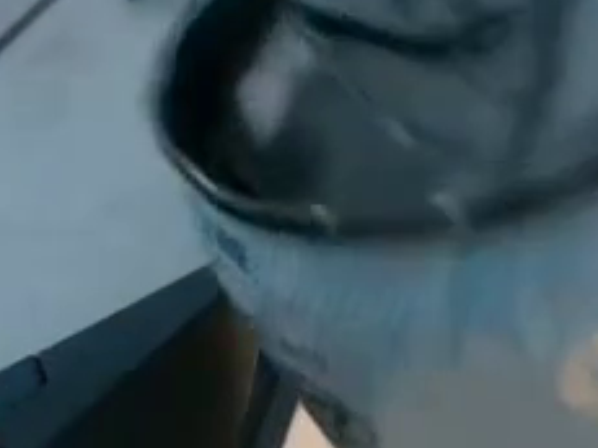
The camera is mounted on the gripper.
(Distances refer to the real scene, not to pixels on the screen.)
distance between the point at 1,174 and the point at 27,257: 361mm.
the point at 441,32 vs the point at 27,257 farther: The point at 27,257.
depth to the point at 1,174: 2090mm.
